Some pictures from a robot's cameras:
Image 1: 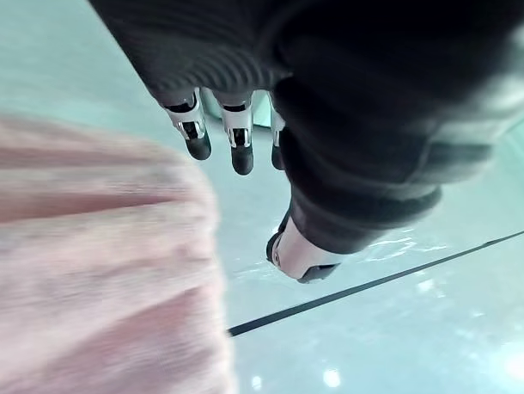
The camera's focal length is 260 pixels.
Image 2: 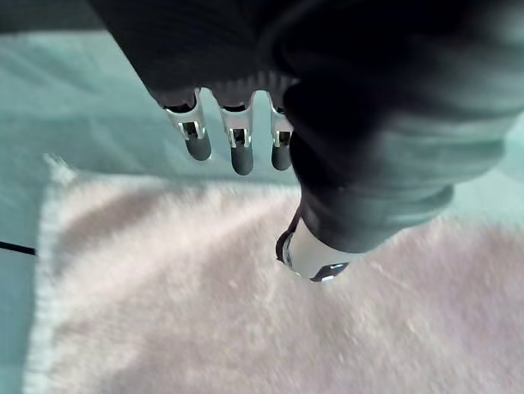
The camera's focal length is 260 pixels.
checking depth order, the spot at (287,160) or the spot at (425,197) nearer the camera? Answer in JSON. {"value": "spot at (425,197)"}
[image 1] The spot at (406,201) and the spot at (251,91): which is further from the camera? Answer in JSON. {"value": "spot at (251,91)"}
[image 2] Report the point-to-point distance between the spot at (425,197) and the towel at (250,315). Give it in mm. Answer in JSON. {"value_mm": 162}
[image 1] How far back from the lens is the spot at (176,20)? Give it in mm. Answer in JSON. {"value_mm": 65}
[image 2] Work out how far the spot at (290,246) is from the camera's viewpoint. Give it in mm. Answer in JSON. {"value_mm": 112}
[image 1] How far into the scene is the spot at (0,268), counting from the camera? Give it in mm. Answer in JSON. {"value_mm": 86}
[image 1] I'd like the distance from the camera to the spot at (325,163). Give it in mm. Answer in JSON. {"value_mm": 63}
